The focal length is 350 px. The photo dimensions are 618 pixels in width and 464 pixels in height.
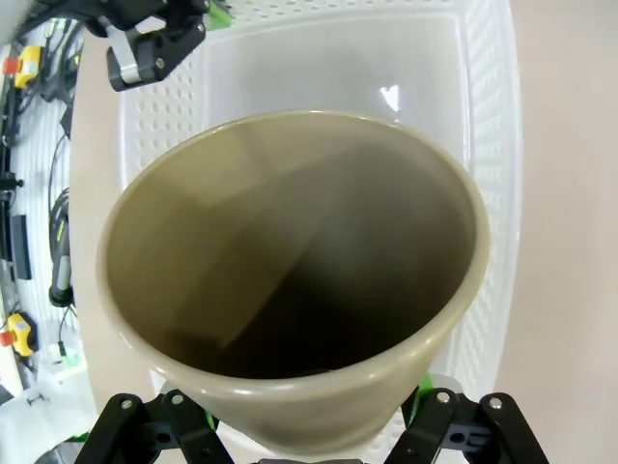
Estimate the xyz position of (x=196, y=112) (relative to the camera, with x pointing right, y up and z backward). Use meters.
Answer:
(-0.086, 0.099, -0.243)

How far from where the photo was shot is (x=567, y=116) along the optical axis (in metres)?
0.18

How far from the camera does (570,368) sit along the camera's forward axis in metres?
0.20

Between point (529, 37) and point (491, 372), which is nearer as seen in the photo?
point (491, 372)

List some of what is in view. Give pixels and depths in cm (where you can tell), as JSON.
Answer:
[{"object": "basket floor", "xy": [424, 68], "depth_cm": 20.7}, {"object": "held cup", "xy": [291, 290]}]

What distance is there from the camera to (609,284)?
0.18 m

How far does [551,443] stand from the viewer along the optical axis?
205 millimetres

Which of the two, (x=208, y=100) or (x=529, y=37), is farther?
(x=208, y=100)

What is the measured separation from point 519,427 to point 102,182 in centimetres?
37.2

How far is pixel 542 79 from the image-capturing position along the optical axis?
0.18 m

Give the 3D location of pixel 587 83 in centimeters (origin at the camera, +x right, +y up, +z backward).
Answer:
(19.2, 11.1, -16.9)

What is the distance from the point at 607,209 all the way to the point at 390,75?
17.8cm

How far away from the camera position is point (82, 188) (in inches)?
12.66

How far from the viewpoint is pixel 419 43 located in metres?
0.20

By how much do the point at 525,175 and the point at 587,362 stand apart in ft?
0.48

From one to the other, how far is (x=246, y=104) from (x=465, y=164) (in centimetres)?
16.4

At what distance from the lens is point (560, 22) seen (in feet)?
0.55
